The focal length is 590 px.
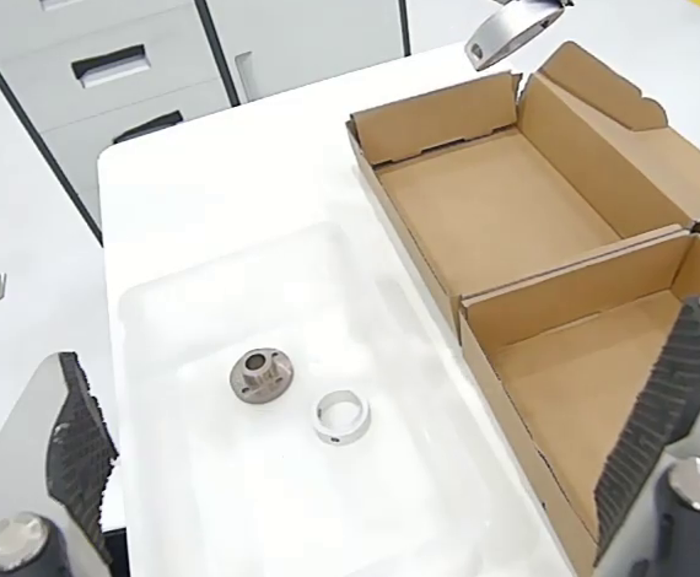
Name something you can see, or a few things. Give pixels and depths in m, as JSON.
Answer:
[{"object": "grey drawer cabinet", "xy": [127, 23], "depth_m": 1.046}]

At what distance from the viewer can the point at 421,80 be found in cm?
84.7

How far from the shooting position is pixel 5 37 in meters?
1.01

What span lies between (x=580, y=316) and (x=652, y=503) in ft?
1.54

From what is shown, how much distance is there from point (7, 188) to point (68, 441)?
2341mm

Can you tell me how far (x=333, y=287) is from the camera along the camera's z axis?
0.59 metres

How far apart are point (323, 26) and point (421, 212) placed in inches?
25.41

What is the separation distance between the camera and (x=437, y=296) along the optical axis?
20.33 inches

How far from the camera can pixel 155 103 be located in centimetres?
114.7

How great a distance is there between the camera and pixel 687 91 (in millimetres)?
1885

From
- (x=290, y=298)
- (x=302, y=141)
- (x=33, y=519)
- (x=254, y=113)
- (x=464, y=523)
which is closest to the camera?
(x=33, y=519)

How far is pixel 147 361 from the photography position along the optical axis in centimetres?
56.7

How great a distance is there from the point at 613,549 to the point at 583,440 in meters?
0.39

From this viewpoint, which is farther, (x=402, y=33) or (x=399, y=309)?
(x=402, y=33)

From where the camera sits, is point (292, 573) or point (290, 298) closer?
point (292, 573)

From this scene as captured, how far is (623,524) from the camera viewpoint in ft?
0.27

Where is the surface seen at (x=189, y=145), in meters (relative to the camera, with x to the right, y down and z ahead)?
(-0.221, -0.193, 0.826)

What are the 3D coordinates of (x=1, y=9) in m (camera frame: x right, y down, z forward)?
(-0.556, -0.443, 0.981)
